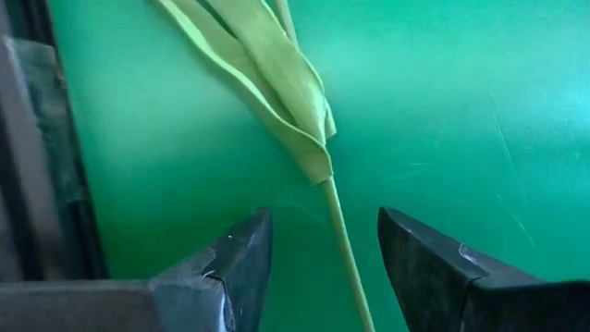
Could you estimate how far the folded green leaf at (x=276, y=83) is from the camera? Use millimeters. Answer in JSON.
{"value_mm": 107}
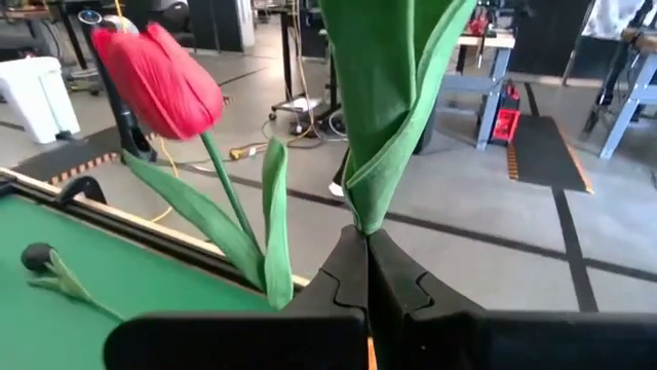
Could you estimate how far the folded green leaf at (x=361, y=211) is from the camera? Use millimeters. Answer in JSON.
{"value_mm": 102}
